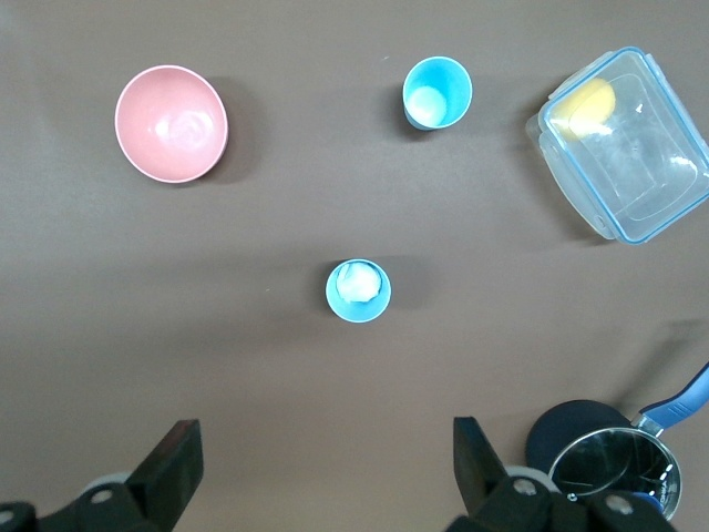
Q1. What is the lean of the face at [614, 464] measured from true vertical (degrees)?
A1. Around 84 degrees

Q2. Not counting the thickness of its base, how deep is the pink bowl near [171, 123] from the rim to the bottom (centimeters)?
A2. Around 3.9 cm

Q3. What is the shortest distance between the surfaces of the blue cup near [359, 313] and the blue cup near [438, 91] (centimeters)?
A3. Around 16.8 cm

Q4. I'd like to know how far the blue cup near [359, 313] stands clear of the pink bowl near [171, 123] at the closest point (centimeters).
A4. Around 20.0 cm

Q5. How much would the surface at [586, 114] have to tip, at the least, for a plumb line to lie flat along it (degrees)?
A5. Around 81 degrees

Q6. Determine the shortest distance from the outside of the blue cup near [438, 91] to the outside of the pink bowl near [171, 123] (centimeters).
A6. Around 21.5 cm

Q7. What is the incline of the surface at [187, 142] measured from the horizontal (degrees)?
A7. Around 2 degrees

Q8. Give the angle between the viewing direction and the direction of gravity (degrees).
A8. Around 9 degrees

